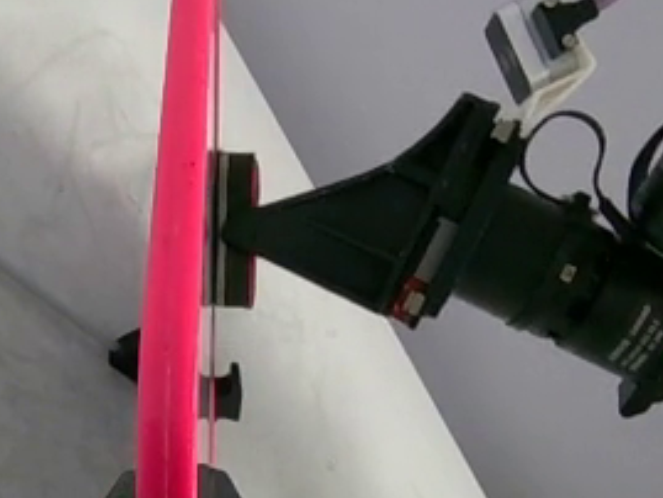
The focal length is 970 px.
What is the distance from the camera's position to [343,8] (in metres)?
0.821

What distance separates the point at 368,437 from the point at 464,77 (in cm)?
30.9

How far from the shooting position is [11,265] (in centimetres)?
40.2

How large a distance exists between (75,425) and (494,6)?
1.746 ft

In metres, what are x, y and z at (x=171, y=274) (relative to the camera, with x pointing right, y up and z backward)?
(-0.019, -0.003, -0.111)

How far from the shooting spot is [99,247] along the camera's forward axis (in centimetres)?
47.2

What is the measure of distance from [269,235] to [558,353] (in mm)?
465

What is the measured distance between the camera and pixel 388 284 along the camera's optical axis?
426 mm

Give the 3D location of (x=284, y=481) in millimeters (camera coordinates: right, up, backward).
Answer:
(-26, -129, -528)

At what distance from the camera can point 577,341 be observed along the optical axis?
17.35 inches

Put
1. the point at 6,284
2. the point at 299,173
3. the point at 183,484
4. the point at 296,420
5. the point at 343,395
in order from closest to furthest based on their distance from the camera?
the point at 183,484
the point at 6,284
the point at 296,420
the point at 343,395
the point at 299,173

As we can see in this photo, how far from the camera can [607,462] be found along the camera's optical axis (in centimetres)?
85.6

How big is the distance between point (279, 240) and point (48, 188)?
0.115 meters

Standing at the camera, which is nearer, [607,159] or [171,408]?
[171,408]

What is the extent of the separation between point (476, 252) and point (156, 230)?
322 mm

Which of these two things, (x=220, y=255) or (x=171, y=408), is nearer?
(x=171, y=408)

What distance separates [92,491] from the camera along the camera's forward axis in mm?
377

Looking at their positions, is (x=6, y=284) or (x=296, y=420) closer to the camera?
(x=6, y=284)

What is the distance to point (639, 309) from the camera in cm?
43.0

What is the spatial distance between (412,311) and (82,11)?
11.51 inches

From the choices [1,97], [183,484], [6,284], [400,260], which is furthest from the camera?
[1,97]

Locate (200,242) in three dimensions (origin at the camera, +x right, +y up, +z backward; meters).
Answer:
(-0.016, 0.001, -0.118)

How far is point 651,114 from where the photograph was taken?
791 millimetres
